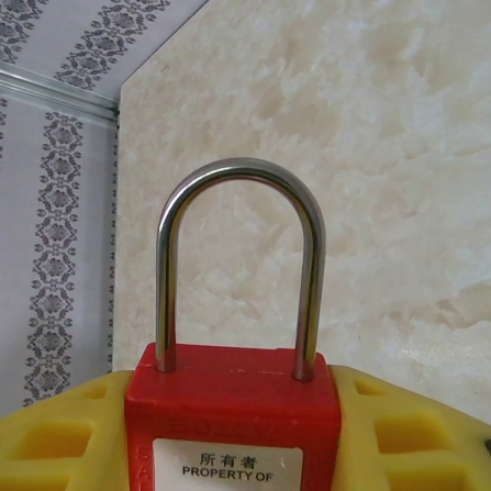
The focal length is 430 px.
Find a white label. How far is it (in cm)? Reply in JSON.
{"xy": [192, 466], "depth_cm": 7.7}
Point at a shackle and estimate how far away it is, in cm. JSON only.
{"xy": [263, 171], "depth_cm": 7.1}
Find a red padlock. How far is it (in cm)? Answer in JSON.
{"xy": [241, 420], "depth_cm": 7.2}
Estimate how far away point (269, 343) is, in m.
0.413
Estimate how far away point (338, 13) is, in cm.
39.9
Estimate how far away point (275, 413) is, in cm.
7.2
